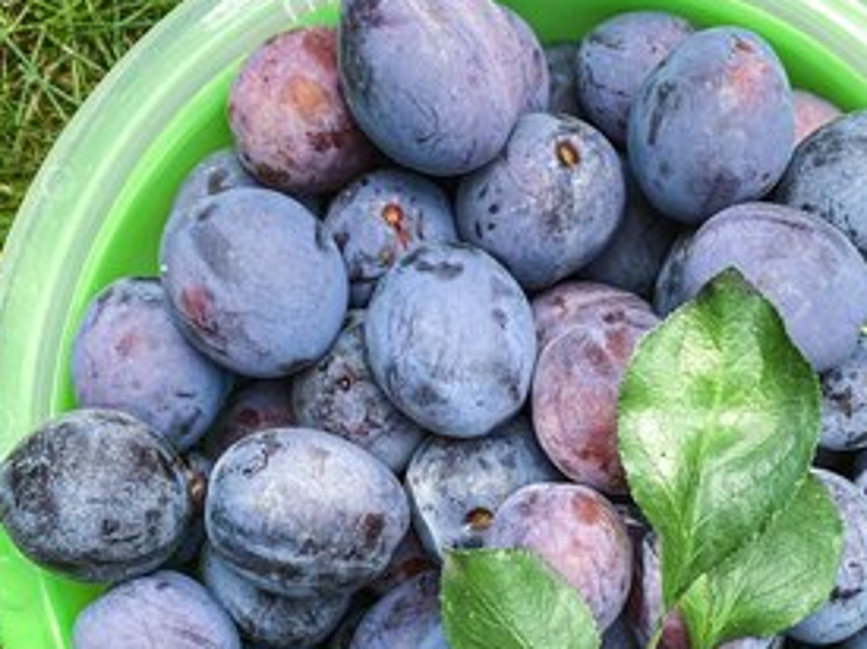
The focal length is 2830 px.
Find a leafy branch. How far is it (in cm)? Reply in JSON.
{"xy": [710, 568], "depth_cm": 62.1}
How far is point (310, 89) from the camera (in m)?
0.71
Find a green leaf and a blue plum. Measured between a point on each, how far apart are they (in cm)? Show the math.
Green leaf: pixel (717, 426), depth ≈ 61.1 cm
Blue plum: pixel (786, 275), depth ≈ 66.9 cm
Offset across the image ≈ 4.2 cm
Depth offset = 66.9 - 61.1 = 5.8 cm
Distance = √(offset across the image² + depth offset²) = √(4.2² + 5.8²) = 7.2 cm
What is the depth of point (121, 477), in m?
0.68
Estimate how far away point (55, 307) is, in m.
0.77
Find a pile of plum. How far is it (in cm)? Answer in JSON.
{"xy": [490, 417], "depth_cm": 68.2}
